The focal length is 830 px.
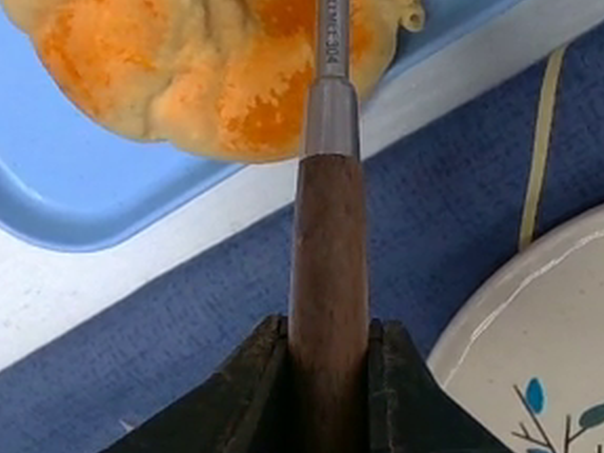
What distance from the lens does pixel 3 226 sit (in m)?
0.25

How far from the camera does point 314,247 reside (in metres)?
0.13

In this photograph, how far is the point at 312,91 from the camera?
0.14 metres

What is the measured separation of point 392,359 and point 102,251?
0.550ft

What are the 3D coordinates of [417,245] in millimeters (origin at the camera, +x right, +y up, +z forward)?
(34, -6, 241)

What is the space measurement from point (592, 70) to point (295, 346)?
128 mm

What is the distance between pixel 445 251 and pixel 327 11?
4.52 inches

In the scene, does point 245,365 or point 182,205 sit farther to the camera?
point 182,205

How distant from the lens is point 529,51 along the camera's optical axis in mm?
217

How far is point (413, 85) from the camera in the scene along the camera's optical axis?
0.23m

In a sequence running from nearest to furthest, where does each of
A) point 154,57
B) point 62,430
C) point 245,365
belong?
point 245,365, point 154,57, point 62,430

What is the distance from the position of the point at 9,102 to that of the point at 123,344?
84 millimetres

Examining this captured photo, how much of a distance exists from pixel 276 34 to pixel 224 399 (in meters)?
0.12

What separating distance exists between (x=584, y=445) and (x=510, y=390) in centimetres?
3.2

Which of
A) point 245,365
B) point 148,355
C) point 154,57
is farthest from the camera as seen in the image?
point 148,355

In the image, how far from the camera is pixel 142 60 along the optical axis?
18.8cm

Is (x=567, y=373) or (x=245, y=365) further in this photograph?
(x=567, y=373)

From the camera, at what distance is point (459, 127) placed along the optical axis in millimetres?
223

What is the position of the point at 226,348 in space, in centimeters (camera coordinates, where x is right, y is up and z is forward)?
(-2.4, -4.0, 26.9)

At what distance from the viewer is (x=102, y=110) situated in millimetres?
199

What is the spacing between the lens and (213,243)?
257 millimetres

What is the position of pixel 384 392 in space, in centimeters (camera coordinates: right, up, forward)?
(1.1, -2.1, 10.4)
